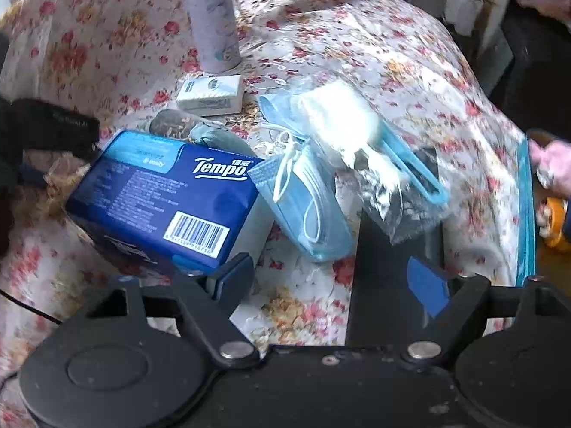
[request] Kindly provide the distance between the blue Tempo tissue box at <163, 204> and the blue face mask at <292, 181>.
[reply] approximately 8.6 cm
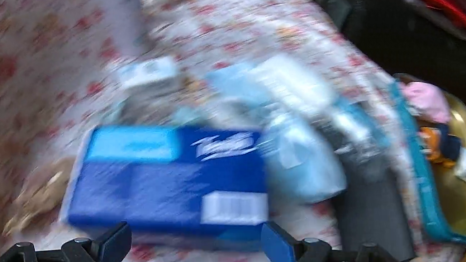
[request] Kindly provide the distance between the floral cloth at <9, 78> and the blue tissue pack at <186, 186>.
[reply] approximately 25.2 cm
